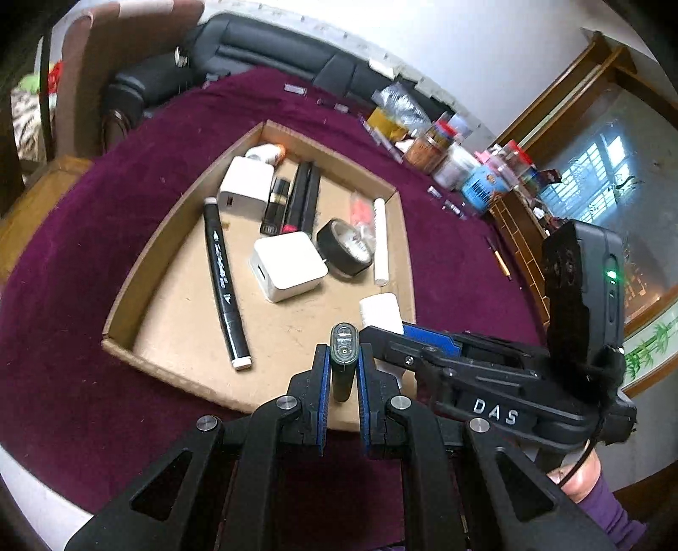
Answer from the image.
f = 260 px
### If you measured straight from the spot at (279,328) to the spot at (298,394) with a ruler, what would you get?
It's about 0.107 meters.

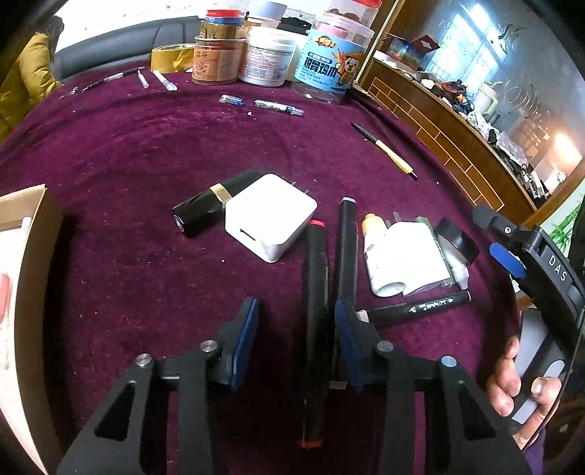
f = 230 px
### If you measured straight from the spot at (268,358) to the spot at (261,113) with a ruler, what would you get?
It's about 0.264 meters.

